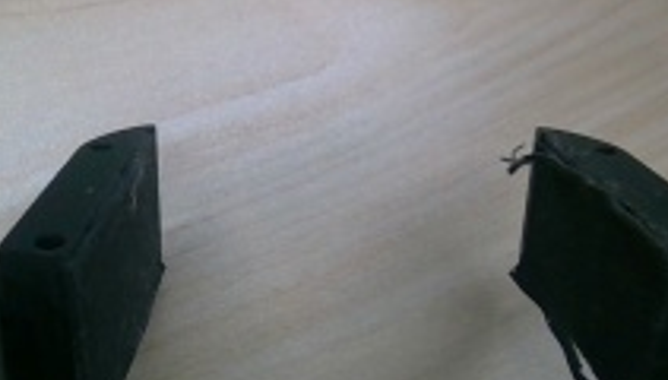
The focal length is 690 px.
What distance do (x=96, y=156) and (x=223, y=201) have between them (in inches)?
1.34

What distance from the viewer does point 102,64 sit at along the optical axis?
0.121 m

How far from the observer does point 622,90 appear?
13.5 centimetres

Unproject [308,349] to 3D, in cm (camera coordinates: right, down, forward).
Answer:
(-0.4, 2.4, 10.8)

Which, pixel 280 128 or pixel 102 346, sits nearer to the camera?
pixel 102 346

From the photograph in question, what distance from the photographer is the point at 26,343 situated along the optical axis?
6.7cm

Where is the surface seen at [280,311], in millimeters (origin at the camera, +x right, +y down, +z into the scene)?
(-9, 19, 109)

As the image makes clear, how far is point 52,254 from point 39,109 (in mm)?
61

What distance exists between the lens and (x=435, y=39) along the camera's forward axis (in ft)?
0.440

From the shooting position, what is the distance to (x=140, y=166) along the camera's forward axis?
0.278 feet

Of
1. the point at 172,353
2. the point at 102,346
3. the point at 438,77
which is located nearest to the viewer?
the point at 102,346

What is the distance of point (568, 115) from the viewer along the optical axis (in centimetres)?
13.1

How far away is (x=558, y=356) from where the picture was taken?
0.113 metres

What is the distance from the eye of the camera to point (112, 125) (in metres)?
0.117

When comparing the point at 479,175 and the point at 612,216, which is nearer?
the point at 612,216

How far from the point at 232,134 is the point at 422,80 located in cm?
3.7

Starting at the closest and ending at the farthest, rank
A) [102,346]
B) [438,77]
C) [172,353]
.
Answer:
[102,346] → [172,353] → [438,77]

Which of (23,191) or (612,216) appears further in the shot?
(23,191)

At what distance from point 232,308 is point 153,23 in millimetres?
56

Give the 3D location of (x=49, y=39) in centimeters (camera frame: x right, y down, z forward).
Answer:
(-5.3, -2.8, 12.2)

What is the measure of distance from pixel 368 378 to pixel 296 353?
1.2 centimetres

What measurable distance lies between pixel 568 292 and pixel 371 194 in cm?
4.0

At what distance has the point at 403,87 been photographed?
0.422 ft
